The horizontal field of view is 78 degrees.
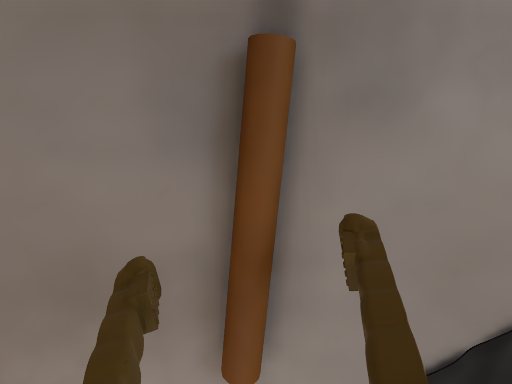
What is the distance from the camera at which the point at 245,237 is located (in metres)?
0.19

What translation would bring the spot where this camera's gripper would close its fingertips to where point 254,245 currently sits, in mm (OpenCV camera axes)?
(3, -2, 23)

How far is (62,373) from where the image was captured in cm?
23.8

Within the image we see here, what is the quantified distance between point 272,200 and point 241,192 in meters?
0.02

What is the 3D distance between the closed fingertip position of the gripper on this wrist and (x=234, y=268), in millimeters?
35

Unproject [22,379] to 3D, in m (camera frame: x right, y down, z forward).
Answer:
(-0.176, 0.141, 0.238)

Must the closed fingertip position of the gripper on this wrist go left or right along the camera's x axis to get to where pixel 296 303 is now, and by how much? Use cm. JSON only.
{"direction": "right", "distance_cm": 3.3}

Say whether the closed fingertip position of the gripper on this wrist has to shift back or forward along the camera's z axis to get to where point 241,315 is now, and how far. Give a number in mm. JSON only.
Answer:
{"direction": "forward", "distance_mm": 32}

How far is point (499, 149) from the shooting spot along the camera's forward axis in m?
0.21

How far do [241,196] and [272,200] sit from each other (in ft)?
0.06

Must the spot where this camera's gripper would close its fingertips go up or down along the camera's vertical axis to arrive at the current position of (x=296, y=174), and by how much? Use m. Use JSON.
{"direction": "up", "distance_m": 0.046}

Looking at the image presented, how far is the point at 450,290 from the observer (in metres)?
0.23

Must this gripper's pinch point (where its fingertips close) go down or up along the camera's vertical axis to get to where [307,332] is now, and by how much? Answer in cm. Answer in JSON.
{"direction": "down", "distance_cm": 7.1}

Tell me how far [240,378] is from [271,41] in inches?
8.26

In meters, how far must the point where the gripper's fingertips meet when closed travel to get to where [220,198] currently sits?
0.06

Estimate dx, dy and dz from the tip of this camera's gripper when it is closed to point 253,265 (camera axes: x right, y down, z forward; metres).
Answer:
(0.002, 0.011, 0.025)

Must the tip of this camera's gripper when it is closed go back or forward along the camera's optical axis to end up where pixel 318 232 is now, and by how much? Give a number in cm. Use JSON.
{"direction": "forward", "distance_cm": 5.1}

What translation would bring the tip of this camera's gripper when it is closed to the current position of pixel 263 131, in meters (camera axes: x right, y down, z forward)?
(0.008, -0.069, 0.010)

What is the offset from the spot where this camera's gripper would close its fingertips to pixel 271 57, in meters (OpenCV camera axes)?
(0.012, -0.107, 0.002)

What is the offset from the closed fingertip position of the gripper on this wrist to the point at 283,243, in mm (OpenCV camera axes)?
(23, 2, 52)
